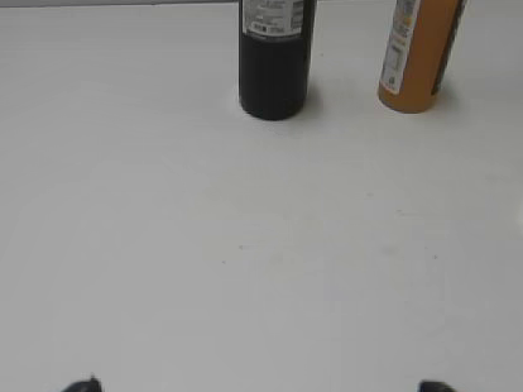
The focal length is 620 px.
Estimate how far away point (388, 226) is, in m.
0.437
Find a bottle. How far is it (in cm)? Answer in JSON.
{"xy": [428, 9], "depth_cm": 45.9}
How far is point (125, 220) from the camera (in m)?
0.441
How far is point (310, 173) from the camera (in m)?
0.474
